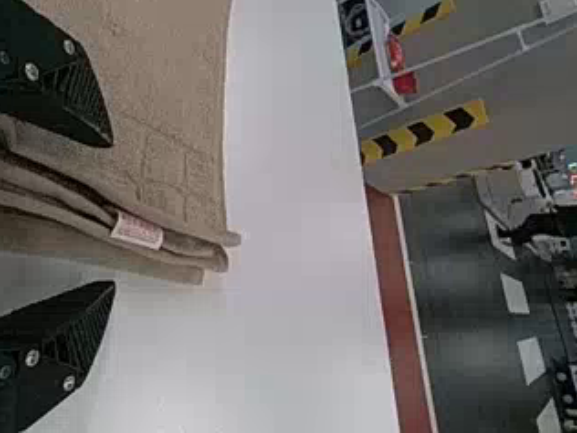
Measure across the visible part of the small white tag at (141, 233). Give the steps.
Real span ≈ 2.7 cm
Endpoints: (116, 224), (160, 240)
Span in the image = sqrt((160 - 116)^2 + (240 - 224)^2) = 47 px
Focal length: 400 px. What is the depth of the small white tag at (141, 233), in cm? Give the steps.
Depth = focal length * real span / span in the image = 400 * 2.7 / 47 = 23.0 cm
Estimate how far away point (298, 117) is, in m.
0.401
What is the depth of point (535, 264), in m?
9.022
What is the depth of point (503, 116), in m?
1.863
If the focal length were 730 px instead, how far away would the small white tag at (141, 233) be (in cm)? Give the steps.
Depth = focal length * real span / span in the image = 730 * 2.7 / 47 = 41.9 cm
